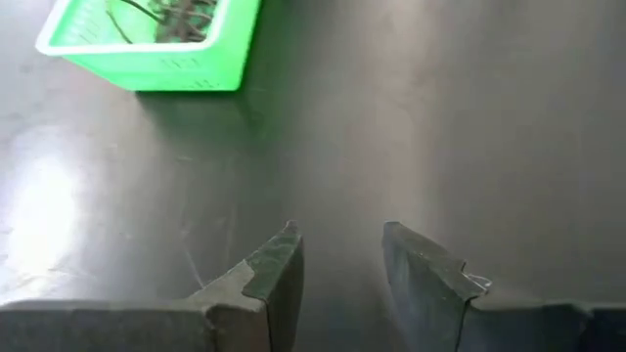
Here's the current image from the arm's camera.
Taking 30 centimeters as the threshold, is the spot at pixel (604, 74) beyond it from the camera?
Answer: No.
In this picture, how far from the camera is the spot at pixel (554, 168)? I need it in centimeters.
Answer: 16.8 centimeters.
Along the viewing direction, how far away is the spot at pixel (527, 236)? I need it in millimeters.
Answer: 159 millimeters.
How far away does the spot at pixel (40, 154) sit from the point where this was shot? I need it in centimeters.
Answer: 22.0 centimeters.
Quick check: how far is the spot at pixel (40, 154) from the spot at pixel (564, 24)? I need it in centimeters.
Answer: 35.7 centimeters.
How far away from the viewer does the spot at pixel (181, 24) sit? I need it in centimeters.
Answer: 23.4 centimeters.
